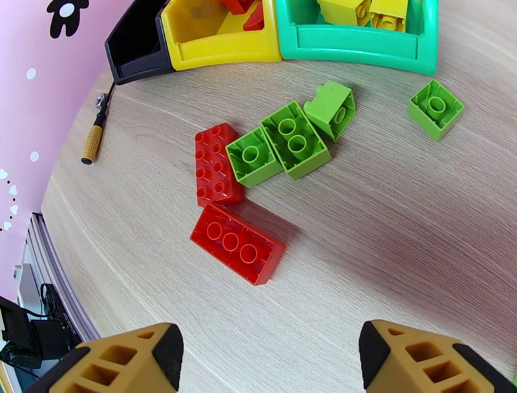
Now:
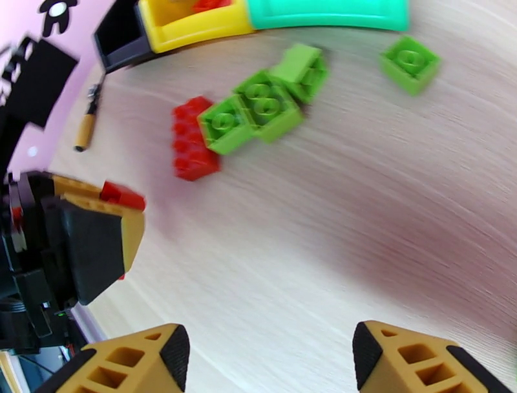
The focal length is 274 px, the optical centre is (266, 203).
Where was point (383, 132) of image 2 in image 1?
[406, 175]
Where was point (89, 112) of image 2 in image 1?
[98, 123]
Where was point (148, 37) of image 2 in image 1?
[169, 53]
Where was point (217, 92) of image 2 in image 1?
[239, 119]
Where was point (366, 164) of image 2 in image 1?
[389, 206]
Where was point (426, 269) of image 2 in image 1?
[437, 303]
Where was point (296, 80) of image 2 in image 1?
[331, 120]
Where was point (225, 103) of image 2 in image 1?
[253, 134]
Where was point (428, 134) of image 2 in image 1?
[447, 179]
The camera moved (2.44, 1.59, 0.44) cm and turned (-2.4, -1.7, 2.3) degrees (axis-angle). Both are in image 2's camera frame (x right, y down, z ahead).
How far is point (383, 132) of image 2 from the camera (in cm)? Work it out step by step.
Match in image 1: (406, 175)
Lens distortion: too large to triangulate
Depth ≈ 16.1 cm
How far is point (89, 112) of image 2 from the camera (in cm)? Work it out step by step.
Match in image 1: (98, 123)
Lens distortion: too large to triangulate
Depth ≈ 31.5 cm
